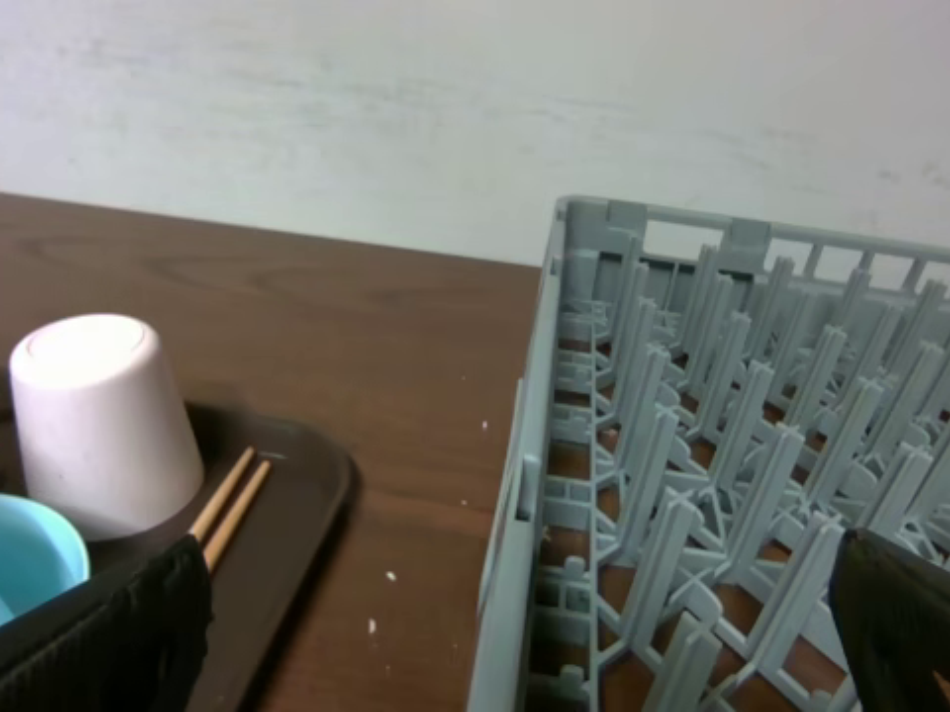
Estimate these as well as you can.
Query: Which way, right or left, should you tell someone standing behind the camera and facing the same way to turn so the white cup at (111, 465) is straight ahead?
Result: left
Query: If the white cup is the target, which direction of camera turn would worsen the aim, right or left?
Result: right
